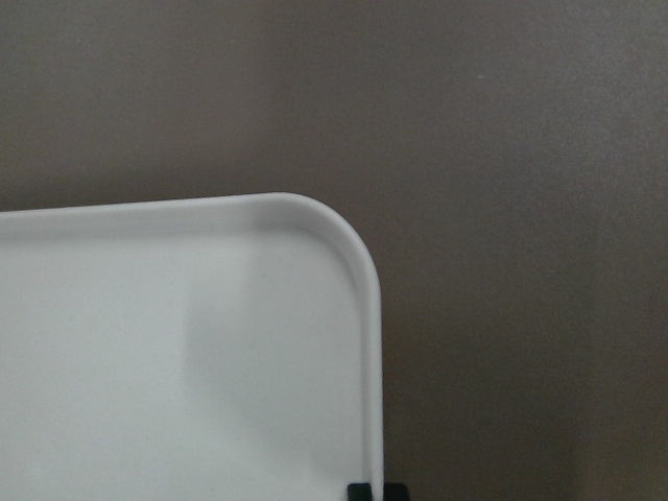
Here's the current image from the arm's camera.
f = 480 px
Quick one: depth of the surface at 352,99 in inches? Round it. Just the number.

9

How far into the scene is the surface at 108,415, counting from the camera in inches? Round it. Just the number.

8

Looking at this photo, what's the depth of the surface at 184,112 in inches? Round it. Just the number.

10

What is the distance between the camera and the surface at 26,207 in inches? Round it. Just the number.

10

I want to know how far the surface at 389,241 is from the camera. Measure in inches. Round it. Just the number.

8

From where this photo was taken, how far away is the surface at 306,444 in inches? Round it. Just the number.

7

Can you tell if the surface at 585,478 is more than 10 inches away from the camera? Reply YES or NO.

NO

